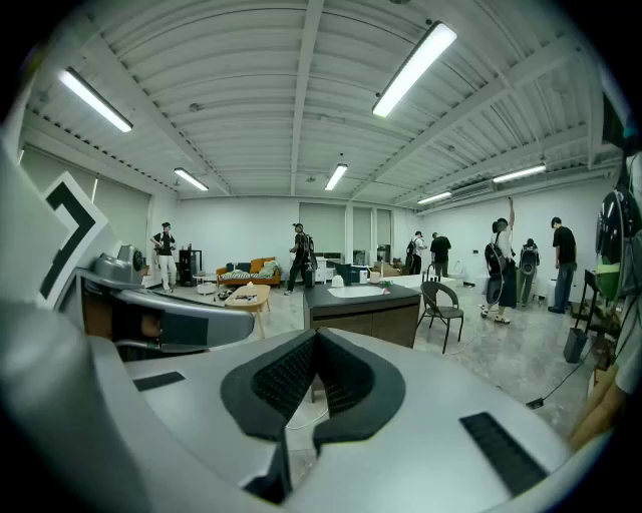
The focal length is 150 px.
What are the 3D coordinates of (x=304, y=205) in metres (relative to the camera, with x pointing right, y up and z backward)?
(-0.471, 1.536, -4.711)

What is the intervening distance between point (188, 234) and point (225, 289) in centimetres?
218.0

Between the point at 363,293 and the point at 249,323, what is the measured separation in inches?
38.92

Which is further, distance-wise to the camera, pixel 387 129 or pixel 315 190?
pixel 315 190

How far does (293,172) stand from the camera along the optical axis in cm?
297.6

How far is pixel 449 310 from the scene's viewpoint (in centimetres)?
129.6

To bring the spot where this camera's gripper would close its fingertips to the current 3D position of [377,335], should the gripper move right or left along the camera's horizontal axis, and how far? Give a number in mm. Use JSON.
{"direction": "right", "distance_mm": 380}

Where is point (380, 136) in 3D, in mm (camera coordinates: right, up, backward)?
(1002, 1910, -2006)

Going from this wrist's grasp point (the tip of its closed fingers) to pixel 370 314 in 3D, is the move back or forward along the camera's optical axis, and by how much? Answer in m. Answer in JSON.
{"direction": "forward", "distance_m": 0.739}

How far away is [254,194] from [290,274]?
8.596 ft

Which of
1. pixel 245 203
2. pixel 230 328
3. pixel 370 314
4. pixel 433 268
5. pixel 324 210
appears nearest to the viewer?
pixel 230 328

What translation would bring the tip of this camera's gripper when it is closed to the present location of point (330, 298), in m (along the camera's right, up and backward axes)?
(0.076, -0.219, -0.797)

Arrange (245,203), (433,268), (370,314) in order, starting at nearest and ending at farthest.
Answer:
(370,314) → (433,268) → (245,203)

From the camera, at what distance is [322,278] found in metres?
4.185

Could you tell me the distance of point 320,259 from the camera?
14.068 feet

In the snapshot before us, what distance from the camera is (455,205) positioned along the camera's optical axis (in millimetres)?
3506

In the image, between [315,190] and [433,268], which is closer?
[433,268]

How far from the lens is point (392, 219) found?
512.5 cm

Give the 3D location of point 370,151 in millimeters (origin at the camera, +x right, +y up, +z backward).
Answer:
(971, 1927, -2461)

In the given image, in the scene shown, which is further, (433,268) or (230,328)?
(433,268)

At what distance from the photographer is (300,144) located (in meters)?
2.294

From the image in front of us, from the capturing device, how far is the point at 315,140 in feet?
7.192

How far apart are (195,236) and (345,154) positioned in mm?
4648

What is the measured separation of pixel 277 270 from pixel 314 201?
246.1 centimetres

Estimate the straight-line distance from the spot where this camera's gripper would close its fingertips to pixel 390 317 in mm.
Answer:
964

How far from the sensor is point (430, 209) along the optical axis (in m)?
4.390

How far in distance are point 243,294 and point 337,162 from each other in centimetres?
301.8
